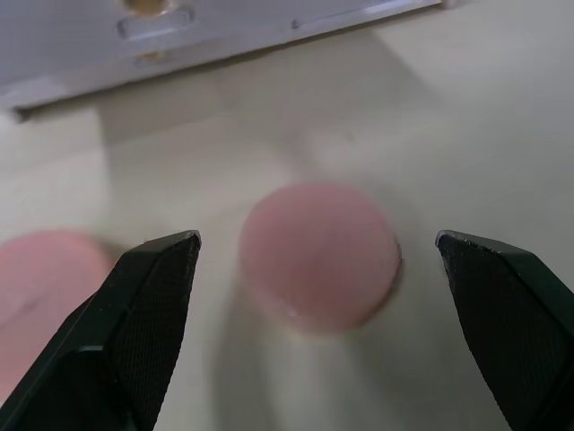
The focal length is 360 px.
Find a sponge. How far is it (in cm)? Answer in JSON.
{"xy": [320, 253], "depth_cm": 12.3}
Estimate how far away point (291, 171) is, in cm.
15.5
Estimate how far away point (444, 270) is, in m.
0.12
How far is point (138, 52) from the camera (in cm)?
17.8
